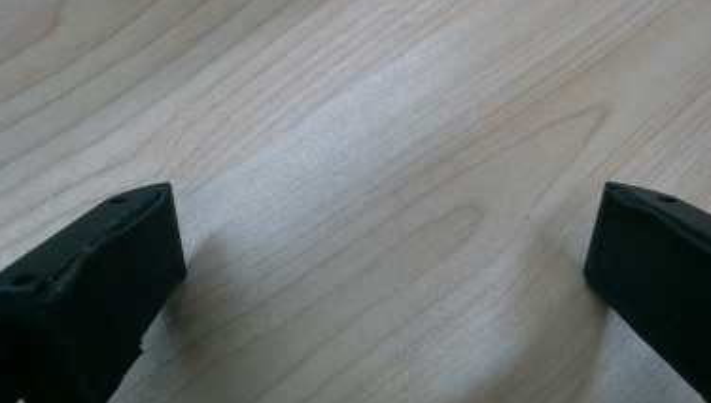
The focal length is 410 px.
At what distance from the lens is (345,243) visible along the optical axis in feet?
0.32

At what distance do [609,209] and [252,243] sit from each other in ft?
0.25

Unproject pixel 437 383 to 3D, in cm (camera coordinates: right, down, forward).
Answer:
(1.7, 3.8, 8.6)

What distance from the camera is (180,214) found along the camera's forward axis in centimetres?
10.0

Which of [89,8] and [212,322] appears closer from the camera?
[212,322]

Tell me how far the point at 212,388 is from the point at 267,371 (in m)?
0.01

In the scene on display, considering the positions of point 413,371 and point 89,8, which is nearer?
point 413,371

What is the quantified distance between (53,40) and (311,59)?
7.6 cm

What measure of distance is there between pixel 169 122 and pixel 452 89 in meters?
0.08

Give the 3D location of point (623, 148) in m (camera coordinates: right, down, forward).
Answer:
(0.071, -0.014, 0.109)

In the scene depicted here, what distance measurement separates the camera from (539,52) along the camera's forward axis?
121 millimetres

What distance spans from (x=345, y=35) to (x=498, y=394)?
0.338 ft

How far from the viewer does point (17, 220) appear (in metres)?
0.10

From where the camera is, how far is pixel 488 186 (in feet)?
0.34

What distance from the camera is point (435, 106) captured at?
0.371 feet

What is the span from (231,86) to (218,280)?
5.5 cm

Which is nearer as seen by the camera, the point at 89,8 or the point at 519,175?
the point at 519,175

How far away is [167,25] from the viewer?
0.12m

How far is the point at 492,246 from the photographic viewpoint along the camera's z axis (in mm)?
98

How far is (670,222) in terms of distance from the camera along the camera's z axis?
66 millimetres

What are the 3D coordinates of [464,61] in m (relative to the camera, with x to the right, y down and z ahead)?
(0.031, -0.041, 0.119)
